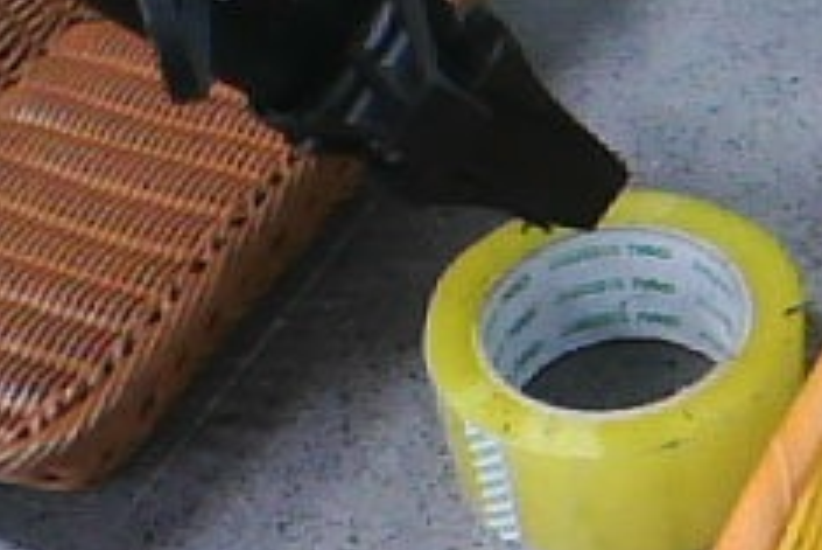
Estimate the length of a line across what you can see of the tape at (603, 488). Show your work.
Physical size ≈ 10.5 cm
Edges: (446, 433), (803, 333)
Size in the image = √((803 - 446)² + (433 - 333)²) = 371 px
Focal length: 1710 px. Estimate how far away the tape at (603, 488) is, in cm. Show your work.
Depth = focal length × physical size / size in the image = 1710 × 10.5 / 371 = 48.4 cm
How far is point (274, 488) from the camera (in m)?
0.55
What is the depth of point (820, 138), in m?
0.61
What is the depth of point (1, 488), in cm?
57.2
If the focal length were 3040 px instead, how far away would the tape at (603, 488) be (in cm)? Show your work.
Depth = focal length × physical size / size in the image = 3040 × 10.5 / 371 = 86.0 cm
